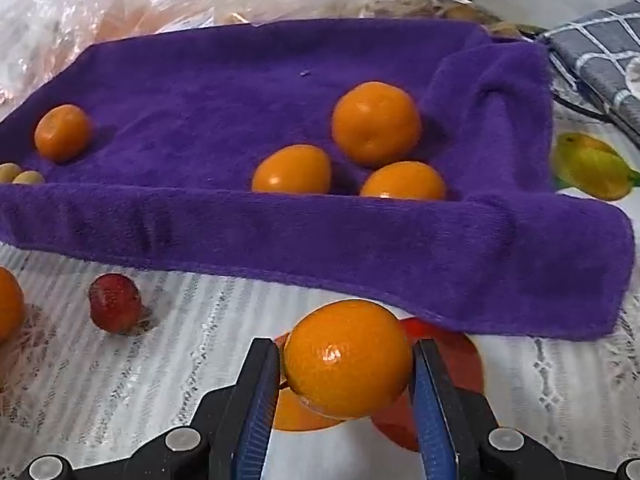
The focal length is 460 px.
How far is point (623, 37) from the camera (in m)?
0.26
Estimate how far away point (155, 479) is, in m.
0.07
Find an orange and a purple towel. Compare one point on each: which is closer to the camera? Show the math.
Orange: at (374, 121), depth: about 20.7 cm
Purple towel: at (186, 111), depth: about 29.6 cm
Depths: 20.7 < 29.6
Answer: orange
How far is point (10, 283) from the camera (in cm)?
17.2
